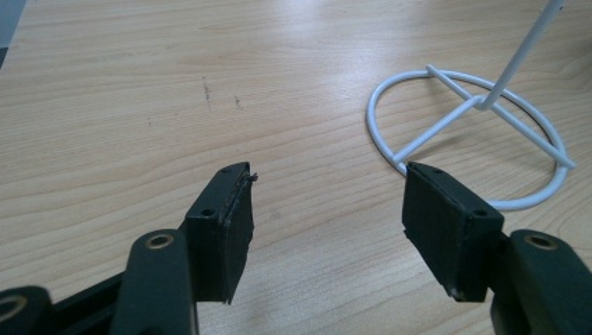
Input: How far off is the spot at pixel x=98, y=91 from whoever took this picture? Tell me briefly.
Output: Roughly 0.230 metres.
Input: the spot at pixel x=291, y=212 further than 0.29 metres from cam
True or false?
Output: false
Input: Could you check if the spot at pixel x=264, y=307 is closer to the camera than 0.3 metres? True or false?
Output: true
Input: How far is the spot at pixel x=291, y=212 from the spot at pixel x=439, y=219? Tell me briefly.
Output: Around 0.099 metres, point to point.
Input: distance camera the spot at pixel x=460, y=317
Tell me briefly.
Output: 0.140 metres, roughly.
Input: Could you estimate how far the spot at pixel x=73, y=193 is from the camera? Tell me briefly.
Output: Looks like 0.173 metres.
